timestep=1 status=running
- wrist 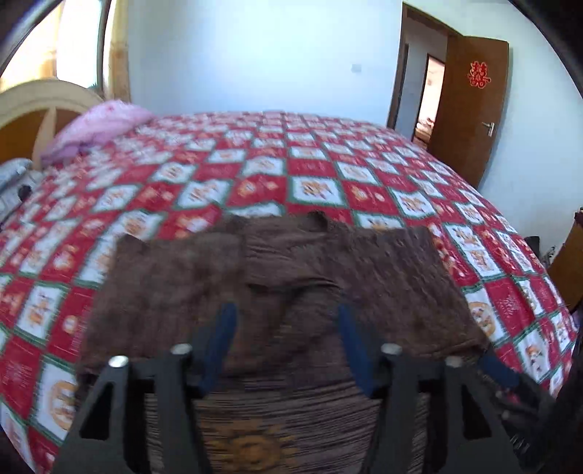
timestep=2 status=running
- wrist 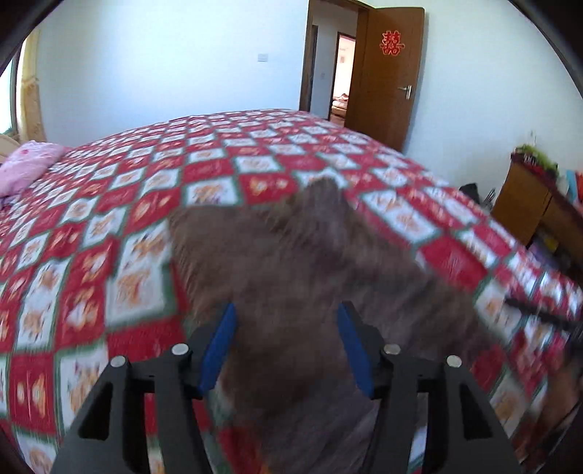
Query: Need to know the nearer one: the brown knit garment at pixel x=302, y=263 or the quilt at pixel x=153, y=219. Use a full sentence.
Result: Measured from the camera, the closer of the brown knit garment at pixel x=302, y=263 and the quilt at pixel x=153, y=219 is the brown knit garment.
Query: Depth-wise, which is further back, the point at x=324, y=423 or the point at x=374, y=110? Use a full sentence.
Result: As for the point at x=324, y=423 and the point at x=374, y=110, the farther away is the point at x=374, y=110.
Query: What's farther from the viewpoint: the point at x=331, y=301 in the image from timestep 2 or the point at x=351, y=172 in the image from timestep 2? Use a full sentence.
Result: Depth comparison of the point at x=331, y=301 in the image from timestep 2 and the point at x=351, y=172 in the image from timestep 2: the farther is the point at x=351, y=172 in the image from timestep 2.
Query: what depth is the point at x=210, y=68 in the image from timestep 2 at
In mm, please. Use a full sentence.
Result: The point at x=210, y=68 in the image from timestep 2 sits 1403 millimeters from the camera.
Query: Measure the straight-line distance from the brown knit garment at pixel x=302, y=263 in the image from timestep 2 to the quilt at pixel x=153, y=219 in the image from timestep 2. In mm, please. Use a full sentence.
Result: The distance of the brown knit garment at pixel x=302, y=263 in the image from timestep 2 from the quilt at pixel x=153, y=219 in the image from timestep 2 is about 230 millimeters.
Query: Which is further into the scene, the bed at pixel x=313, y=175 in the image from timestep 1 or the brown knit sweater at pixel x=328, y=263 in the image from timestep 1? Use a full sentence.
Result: Between the bed at pixel x=313, y=175 in the image from timestep 1 and the brown knit sweater at pixel x=328, y=263 in the image from timestep 1, the more distant from the lens is the bed.
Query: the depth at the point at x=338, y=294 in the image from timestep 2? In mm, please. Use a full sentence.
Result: The depth of the point at x=338, y=294 in the image from timestep 2 is 155 millimeters.
